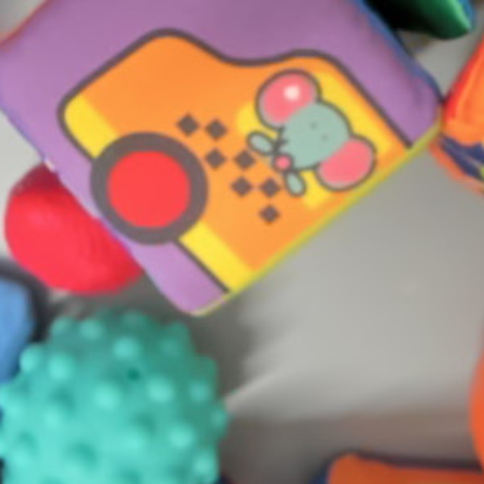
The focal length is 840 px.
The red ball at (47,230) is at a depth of 9.1 inches.
